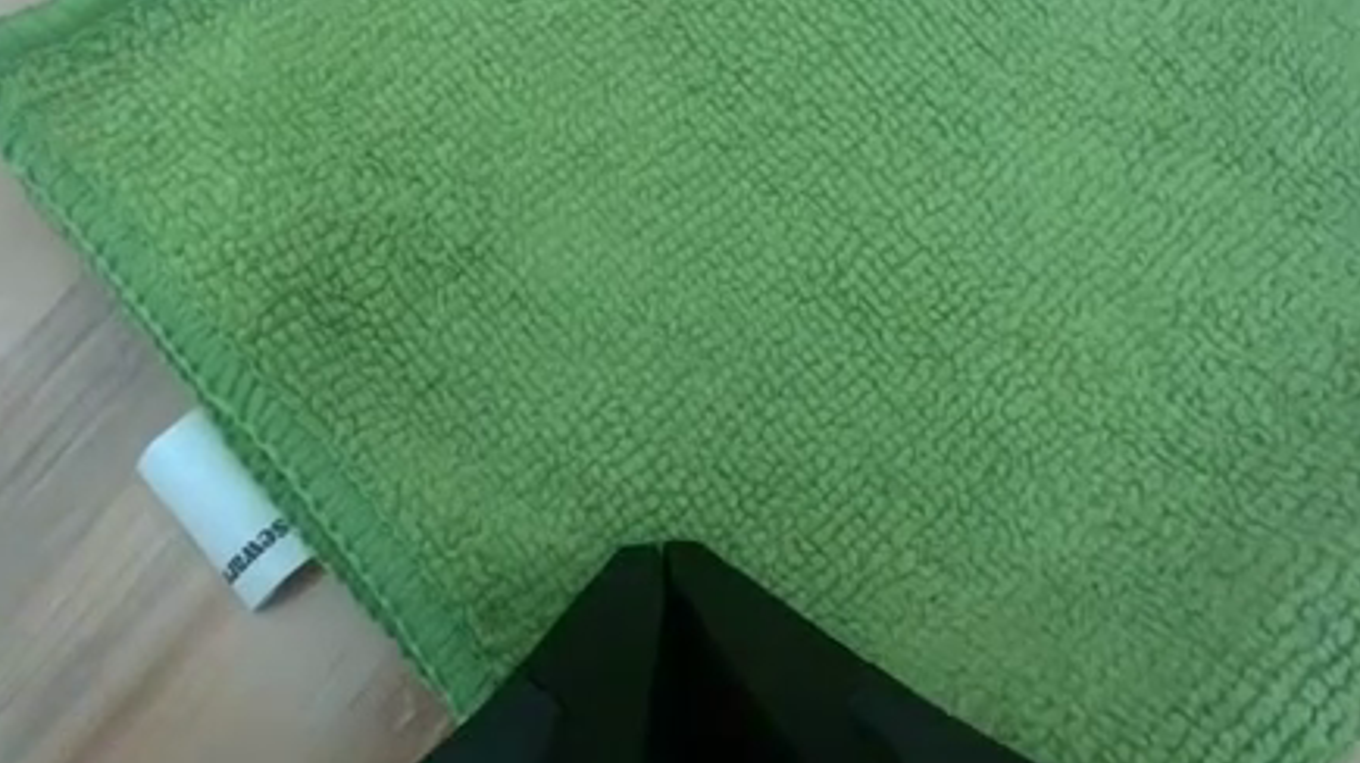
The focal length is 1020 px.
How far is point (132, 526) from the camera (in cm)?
11.0
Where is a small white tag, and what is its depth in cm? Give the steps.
Location: (229, 514)
Endpoints: (162, 431), (283, 587)
Size in the image = √((283 − 162)² + (587 − 431)²) = 197 px
True size ≈ 2.2 cm
Distance = focal length × true size / size in the image = 1020 × 2.2 / 197 = 11.4 cm
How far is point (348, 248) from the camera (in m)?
0.113
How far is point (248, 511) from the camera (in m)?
0.108
